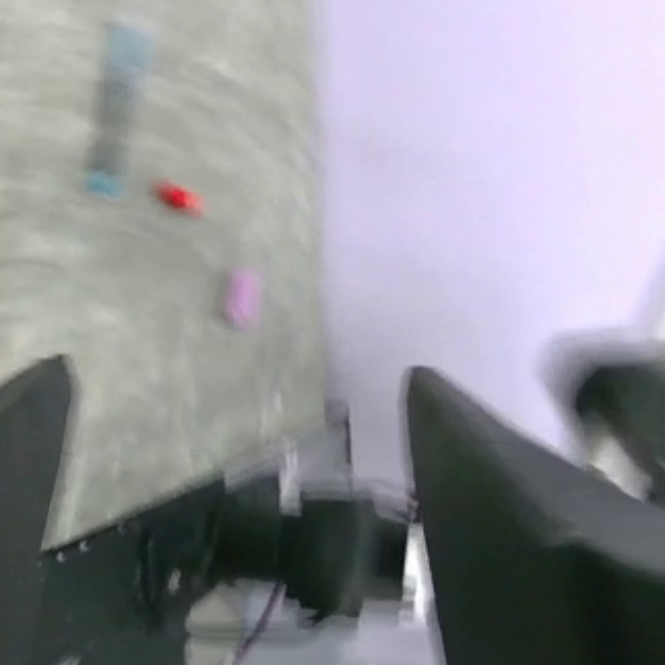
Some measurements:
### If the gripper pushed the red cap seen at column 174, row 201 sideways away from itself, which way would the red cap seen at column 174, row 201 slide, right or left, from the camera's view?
left

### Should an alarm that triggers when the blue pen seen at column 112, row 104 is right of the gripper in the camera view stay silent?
yes

